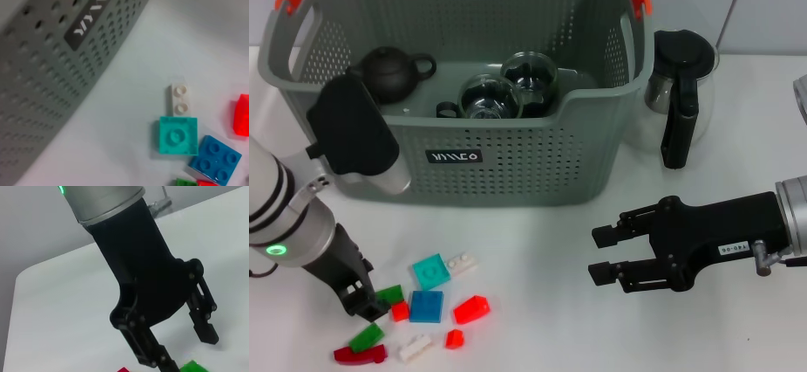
Question: I want to know how far the spot at column 154, row 342 is from the camera.
a) 249 millimetres
b) 380 millimetres
c) 886 millimetres
d) 580 millimetres
Answer: b) 380 millimetres

Question: The spot at column 192, row 289 and the spot at column 235, row 335: how much farther off is the second one?
a) 107 millimetres
b) 287 millimetres
c) 175 millimetres
d) 65 millimetres
Answer: d) 65 millimetres

Question: Report the point-to-point distance between the spot at column 154, row 342 and the spot at column 116, row 347.
a) 239 millimetres
b) 129 millimetres
c) 443 millimetres
Answer: b) 129 millimetres

Question: Which one is closer up, the spot at column 204, row 260 or the spot at column 116, row 347?
a) the spot at column 116, row 347
b) the spot at column 204, row 260
Answer: a) the spot at column 116, row 347

Question: Between the spot at column 18, row 351 and the spot at column 136, row 282, which is at greater depth?
a) the spot at column 18, row 351
b) the spot at column 136, row 282
Answer: a) the spot at column 18, row 351

